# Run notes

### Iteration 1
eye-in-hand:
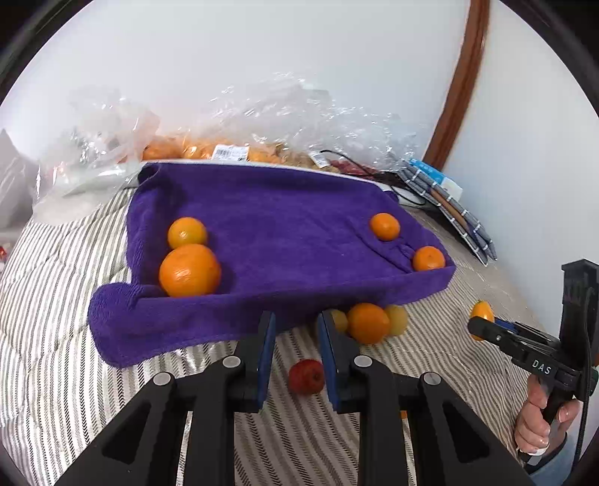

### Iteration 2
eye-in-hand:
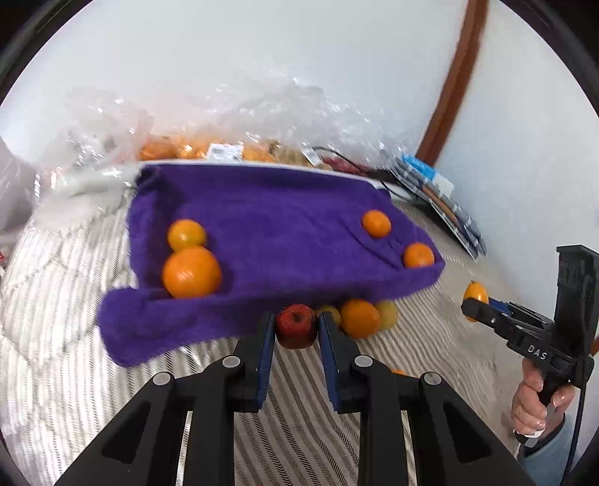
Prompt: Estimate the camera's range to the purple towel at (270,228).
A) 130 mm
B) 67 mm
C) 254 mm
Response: C

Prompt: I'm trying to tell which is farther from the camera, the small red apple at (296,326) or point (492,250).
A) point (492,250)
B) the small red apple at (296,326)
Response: A

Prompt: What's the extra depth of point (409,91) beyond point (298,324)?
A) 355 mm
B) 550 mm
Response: A

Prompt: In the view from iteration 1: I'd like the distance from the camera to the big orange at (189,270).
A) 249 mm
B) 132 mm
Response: B

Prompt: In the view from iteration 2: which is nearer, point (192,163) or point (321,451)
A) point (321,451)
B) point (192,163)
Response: A

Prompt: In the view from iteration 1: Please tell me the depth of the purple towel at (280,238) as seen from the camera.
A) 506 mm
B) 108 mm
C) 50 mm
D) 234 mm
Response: D

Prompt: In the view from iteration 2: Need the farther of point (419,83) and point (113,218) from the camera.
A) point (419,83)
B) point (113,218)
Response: A

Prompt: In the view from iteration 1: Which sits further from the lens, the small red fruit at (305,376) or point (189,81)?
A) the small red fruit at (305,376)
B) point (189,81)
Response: B

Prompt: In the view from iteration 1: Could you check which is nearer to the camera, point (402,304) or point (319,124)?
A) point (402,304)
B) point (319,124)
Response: A

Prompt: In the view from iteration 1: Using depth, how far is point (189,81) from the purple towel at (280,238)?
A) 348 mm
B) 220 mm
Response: A

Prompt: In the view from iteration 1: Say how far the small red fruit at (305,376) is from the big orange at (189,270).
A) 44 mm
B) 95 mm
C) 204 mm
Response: B

